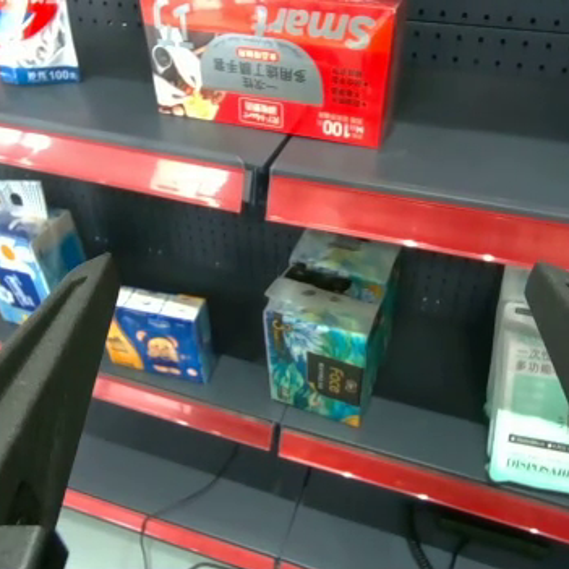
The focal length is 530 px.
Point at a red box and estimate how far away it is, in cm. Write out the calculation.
Pixel: (281, 65)
Opposite edges: (154, 73), (394, 73)
Span in the image = 394 − 154 = 240 px
Physical span ≈ 23.0 cm
Distance from the camera = focal length × physical span ÷ span in the image = 530 × 23.0 ÷ 240 = 50.8 cm
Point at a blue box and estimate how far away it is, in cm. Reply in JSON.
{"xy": [25, 248], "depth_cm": 71.0}
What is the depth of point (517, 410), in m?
0.673
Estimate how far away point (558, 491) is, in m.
0.651
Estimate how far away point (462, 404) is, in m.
0.751
